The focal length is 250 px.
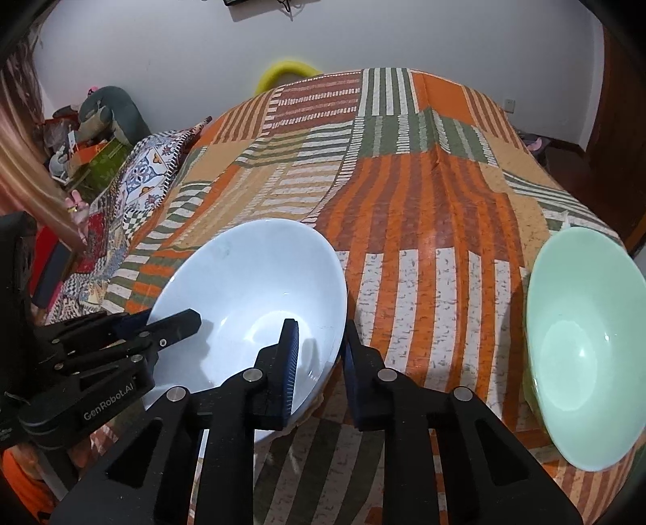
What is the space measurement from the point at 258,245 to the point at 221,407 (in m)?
0.119

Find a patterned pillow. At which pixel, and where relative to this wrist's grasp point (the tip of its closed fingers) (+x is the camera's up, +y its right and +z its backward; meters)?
(137,182), offset (0.247, -0.438, -0.338)

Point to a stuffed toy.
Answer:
(109, 116)

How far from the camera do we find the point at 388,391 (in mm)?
69

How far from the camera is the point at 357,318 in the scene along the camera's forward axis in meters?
0.142

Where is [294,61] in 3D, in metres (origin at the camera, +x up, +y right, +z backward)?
(0.994, -0.102, -0.894)

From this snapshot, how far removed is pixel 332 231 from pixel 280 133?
0.318m

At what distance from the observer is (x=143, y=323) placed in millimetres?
147

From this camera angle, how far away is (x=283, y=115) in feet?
1.417

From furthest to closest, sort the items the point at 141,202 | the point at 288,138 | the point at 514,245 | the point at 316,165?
the point at 141,202
the point at 288,138
the point at 316,165
the point at 514,245

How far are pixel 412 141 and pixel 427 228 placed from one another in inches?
7.44

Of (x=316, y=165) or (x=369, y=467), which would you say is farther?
(x=316, y=165)

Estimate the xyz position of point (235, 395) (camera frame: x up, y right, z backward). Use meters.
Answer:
(-0.039, -0.025, -0.067)

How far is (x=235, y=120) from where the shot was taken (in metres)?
0.480

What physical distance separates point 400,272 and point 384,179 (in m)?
0.135

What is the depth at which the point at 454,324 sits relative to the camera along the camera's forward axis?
11.9cm

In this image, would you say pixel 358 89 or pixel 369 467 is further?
pixel 358 89

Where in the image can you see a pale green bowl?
(586, 335)

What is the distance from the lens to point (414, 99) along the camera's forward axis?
33.8 cm

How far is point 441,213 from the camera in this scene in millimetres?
160
